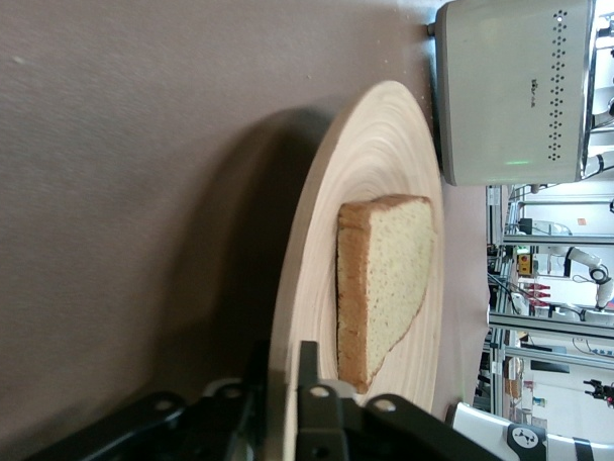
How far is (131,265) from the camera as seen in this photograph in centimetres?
13.2

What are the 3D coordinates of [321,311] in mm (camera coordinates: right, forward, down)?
(7, 195, 41)

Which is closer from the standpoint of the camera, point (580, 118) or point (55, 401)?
point (55, 401)

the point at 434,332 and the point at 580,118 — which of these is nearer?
the point at 434,332

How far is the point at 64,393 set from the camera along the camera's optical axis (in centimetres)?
11.3

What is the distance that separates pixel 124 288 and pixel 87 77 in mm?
67

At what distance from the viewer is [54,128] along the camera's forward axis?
110mm

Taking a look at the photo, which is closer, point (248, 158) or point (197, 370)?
point (197, 370)

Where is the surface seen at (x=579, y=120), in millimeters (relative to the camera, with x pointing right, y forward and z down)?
(313, 443, -126)

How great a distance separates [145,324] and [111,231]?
3.5 cm

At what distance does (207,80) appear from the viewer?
0.161 meters

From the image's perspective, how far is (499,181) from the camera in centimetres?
51.4

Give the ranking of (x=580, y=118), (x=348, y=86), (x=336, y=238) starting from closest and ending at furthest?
1. (x=336, y=238)
2. (x=348, y=86)
3. (x=580, y=118)

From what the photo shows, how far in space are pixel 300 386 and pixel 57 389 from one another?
2.81 inches

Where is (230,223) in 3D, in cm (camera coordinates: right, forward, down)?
(-3.4, 17.5, -0.3)

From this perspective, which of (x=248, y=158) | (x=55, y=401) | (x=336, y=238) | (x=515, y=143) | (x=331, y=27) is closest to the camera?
(x=55, y=401)

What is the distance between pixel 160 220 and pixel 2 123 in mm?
54

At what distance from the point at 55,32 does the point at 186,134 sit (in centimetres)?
5.2

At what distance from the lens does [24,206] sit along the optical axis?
104mm

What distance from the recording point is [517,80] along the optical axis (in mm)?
451

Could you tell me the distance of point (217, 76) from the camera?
166 millimetres

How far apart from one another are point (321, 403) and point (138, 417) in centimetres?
5.1

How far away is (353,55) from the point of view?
0.291 metres
